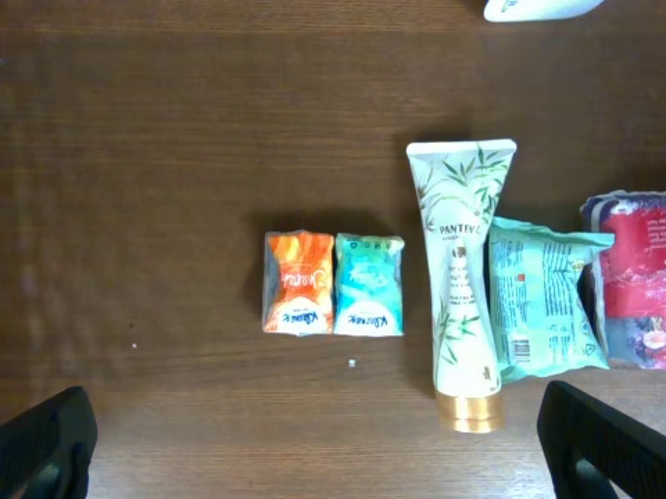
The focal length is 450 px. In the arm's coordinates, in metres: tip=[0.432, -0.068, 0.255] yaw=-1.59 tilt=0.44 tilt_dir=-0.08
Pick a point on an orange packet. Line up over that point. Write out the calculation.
Orange packet: at (299, 277)
Where the gripper would land: (310, 291)
Gap right in the image: about -0.008 m
Gap up in the image: about 0.010 m
Image right, in the arm's axes = (cos(yaw), sin(yaw)) = (cos(-1.59), sin(-1.59)) = (-0.019, -1.000)
Image up, in the arm's axes = (-sin(yaw), cos(yaw)) = (1.000, -0.019)
Move = gap right * image right + gap up * image up = -0.008 * (-0.019, -1.000) + 0.010 * (1.000, -0.019) = (0.010, 0.008) m
Target = tip + move = (0.432, -0.068) + (0.010, 0.008) = (0.442, -0.060) m
Length of the move = sqrt(0.010^2 + 0.008^2) = 0.013 m
Lined up to begin with (within 0.02 m)? 0.013 < 0.02, so yes
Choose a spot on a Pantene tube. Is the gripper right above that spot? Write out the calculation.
Pantene tube: at (459, 168)
Where the gripper would land: (310, 291)
Gap right in the image: about 0.105 m
Gap up in the image: about 0.090 m
Image right, in the arm's axes = (cos(yaw), sin(yaw)) = (cos(-1.59), sin(-1.59)) = (-0.019, -1.000)
Image up, in the arm's axes = (-sin(yaw), cos(yaw)) = (1.000, -0.019)
Move = gap right * image right + gap up * image up = 0.105 * (-0.019, -1.000) + 0.090 * (1.000, -0.019) = (0.088, -0.107) m
Target = tip + move = (0.432, -0.068) + (0.088, -0.107) = (0.520, -0.175) m
Length of the move = sqrt(0.088^2 + (-0.107)^2) = 0.139 m
Lined up (within 0.02 m)? 0.139 >= 0.02, so no
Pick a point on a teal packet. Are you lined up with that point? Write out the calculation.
Teal packet: at (545, 340)
Where the gripper would land: (310, 291)
Gap right in the image: about 0.175 m
Gap up in the image: about -0.035 m
Image right, in the arm's axes = (cos(yaw), sin(yaw)) = (cos(-1.59), sin(-1.59)) = (-0.019, -1.000)
Image up, in the arm's axes = (-sin(yaw), cos(yaw)) = (1.000, -0.019)
Move = gap right * image right + gap up * image up = 0.175 * (-0.019, -1.000) + (-0.035) * (1.000, -0.019) = (-0.038, -0.174) m
Target = tip + move = (0.432, -0.068) + (-0.038, -0.174) = (0.394, -0.242) m
Length of the move = sqrt((-0.038)^2 + (-0.174)^2) = 0.178 m
Lined up (within 0.02 m)? 0.178 >= 0.02, so no
